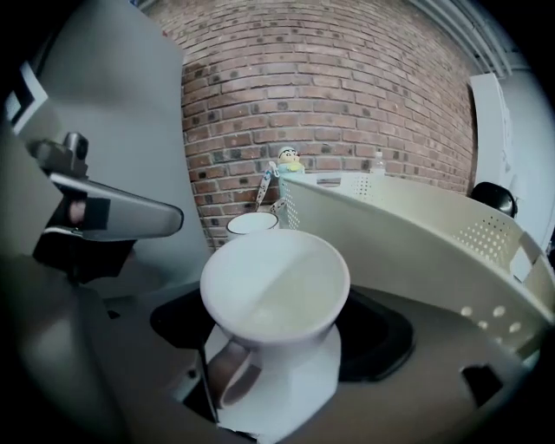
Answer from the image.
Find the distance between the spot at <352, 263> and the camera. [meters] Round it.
About 0.10 meters.

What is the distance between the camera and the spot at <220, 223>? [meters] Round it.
About 0.62 meters.

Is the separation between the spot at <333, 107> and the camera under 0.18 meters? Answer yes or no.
No.

